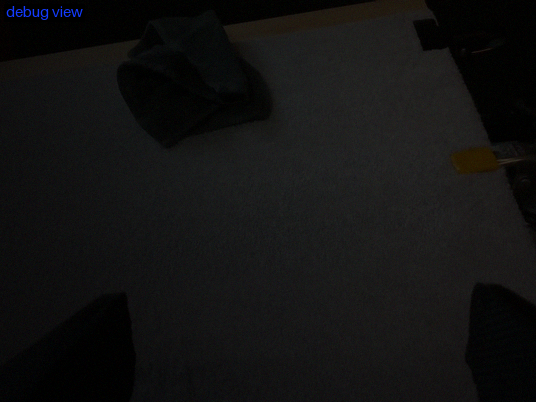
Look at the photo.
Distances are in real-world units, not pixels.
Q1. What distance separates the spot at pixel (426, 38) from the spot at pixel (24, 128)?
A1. about 47.5 centimetres

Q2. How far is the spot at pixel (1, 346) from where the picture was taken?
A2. about 40.2 centimetres

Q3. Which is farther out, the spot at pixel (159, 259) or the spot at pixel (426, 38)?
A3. the spot at pixel (426, 38)

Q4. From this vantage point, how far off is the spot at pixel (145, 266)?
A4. about 42.9 centimetres

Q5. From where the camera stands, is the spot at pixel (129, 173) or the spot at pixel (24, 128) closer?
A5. the spot at pixel (129, 173)

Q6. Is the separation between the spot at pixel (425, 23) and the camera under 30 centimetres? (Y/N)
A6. N

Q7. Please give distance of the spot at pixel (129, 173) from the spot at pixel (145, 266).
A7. about 12.3 centimetres

